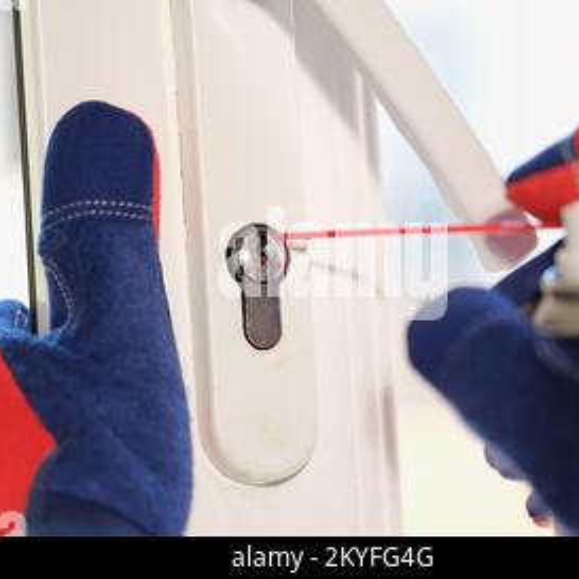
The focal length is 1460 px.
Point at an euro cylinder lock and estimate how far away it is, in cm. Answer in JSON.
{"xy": [259, 281], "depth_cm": 42.5}
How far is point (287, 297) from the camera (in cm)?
43.0
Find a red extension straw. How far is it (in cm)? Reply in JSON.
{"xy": [418, 232], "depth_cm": 43.6}
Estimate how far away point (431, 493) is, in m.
0.45
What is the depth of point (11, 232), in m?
0.44
